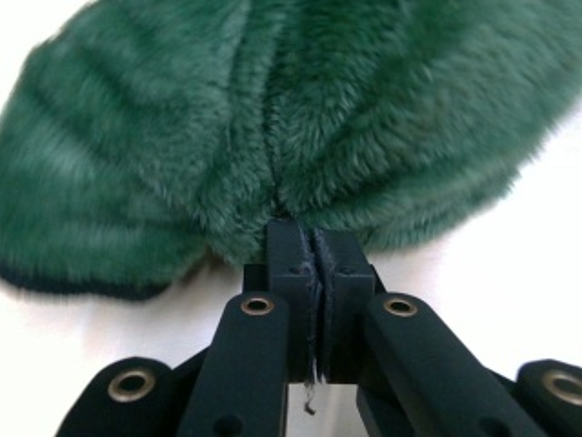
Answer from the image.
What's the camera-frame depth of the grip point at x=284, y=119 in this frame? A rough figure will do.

~0.09 m

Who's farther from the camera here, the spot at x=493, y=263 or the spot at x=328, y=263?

the spot at x=493, y=263

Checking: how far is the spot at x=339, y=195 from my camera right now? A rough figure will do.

~0.09 m

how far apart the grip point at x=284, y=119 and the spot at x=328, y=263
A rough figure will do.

~0.03 m

